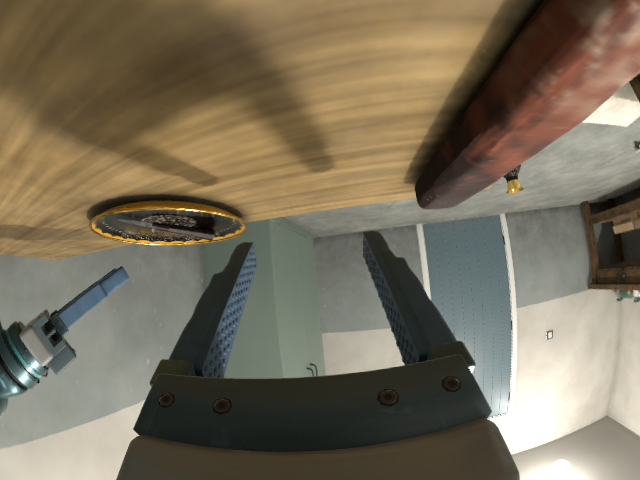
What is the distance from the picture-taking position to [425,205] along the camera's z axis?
0.198 metres

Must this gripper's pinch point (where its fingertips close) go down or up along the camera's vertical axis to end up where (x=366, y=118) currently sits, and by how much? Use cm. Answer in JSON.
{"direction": "up", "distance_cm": 6.4}

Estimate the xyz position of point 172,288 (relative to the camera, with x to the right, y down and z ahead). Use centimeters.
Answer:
(-73.9, 24.3, 121.5)

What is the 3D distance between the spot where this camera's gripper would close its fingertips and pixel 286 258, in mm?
1459

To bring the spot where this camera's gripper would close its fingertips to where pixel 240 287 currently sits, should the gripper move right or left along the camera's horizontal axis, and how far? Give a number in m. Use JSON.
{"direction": "left", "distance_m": 0.032}

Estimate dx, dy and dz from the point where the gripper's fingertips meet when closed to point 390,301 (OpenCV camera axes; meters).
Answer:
(0.035, 0.019, -0.063)

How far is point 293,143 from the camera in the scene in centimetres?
14.1

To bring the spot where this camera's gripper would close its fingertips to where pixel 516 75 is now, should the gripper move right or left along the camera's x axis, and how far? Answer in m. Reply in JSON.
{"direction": "right", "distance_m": 0.073}

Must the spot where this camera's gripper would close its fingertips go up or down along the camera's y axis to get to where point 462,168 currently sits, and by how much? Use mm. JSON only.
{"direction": "up", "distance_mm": 43}

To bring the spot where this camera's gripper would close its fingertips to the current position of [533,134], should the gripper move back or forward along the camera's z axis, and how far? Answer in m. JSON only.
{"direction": "back", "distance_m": 0.089}

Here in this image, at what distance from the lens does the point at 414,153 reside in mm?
163

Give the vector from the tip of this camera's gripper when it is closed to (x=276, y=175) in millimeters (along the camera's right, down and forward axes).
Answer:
(-23, -50, 14)

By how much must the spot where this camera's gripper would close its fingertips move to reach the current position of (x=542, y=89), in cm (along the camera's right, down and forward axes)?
(7.7, -5.3, -11.2)

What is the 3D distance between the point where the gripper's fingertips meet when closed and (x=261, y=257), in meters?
1.287

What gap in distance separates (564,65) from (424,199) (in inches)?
5.88

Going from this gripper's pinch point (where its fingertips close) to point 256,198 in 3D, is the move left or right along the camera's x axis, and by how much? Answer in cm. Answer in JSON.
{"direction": "left", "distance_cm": 4.7}

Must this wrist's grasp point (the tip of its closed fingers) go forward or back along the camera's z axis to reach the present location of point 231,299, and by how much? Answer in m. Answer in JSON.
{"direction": "back", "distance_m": 0.055}

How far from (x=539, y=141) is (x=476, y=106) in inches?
1.26

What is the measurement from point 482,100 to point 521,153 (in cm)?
3.3

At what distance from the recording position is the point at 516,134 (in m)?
0.082
